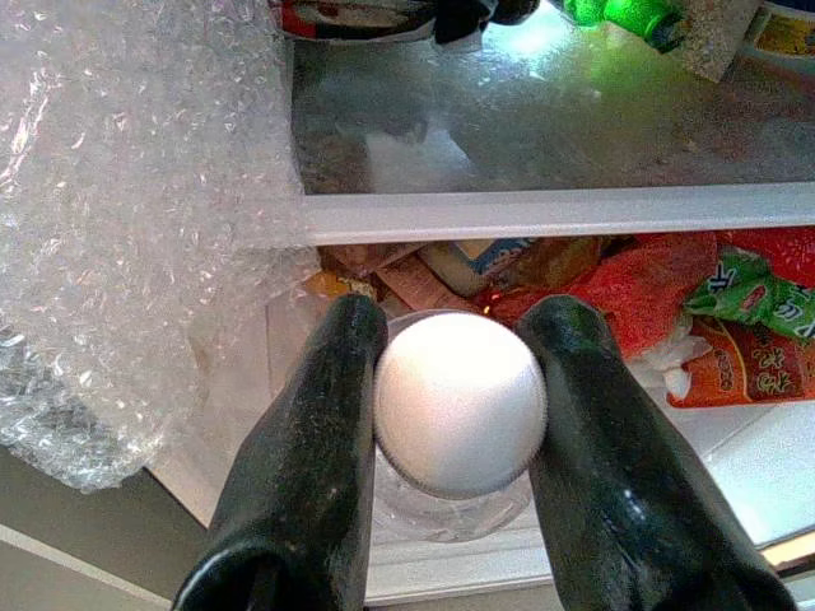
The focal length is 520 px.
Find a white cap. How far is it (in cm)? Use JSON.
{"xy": [460, 391], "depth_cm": 7.9}
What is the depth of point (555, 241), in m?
0.448
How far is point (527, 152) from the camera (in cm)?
34.9
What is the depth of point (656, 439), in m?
0.063
